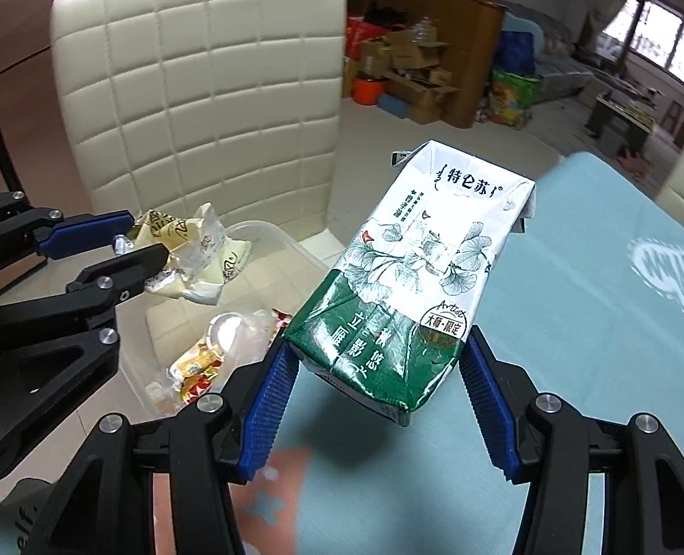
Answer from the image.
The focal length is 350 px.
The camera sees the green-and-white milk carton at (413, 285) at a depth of 0.110 m.
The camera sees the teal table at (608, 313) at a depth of 0.230 m.
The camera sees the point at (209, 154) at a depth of 0.439 m.
